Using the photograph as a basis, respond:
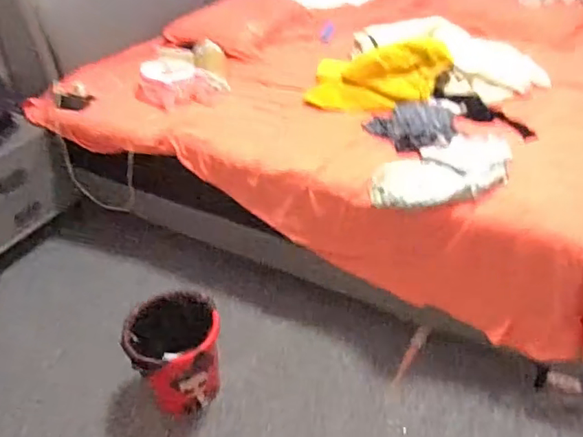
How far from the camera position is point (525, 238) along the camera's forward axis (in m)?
1.387

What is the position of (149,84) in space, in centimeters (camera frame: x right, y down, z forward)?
(-51.6, -48.6, 196.5)

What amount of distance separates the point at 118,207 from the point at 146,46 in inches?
29.36

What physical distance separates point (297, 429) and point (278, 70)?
4.826 ft

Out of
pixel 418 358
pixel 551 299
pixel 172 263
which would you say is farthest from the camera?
pixel 172 263

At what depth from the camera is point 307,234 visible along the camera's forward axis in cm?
169.4

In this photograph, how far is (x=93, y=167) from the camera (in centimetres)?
206.1

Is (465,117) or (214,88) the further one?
(214,88)

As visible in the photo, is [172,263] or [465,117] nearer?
[465,117]

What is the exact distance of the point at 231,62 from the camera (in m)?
2.339

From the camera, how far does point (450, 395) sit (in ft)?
5.115

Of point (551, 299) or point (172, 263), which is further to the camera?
point (172, 263)

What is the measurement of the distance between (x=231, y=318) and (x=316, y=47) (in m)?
1.318

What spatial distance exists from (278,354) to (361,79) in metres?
1.003

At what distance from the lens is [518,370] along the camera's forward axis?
159.6cm

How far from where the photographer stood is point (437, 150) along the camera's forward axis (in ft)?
5.292

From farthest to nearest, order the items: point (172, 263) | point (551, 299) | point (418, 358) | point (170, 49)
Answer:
point (170, 49), point (172, 263), point (418, 358), point (551, 299)

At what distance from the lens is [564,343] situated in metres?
1.382

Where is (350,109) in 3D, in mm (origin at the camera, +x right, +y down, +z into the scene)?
(211, -387, 1918)

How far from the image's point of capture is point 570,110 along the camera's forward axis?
182.6 centimetres

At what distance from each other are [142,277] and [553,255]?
1.397 metres

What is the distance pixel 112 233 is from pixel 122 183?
19.7 cm

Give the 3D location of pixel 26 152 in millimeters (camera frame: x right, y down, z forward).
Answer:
(-971, -241, 1980)
